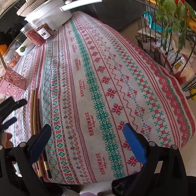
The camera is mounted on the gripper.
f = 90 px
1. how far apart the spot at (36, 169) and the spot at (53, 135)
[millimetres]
113 mm
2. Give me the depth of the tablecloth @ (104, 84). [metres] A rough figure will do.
0.16 m
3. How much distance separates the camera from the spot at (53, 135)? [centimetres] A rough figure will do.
16 cm
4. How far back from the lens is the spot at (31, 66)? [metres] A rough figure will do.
0.30 m
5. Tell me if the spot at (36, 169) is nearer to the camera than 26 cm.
Yes
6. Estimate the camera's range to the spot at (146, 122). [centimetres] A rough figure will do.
12 cm
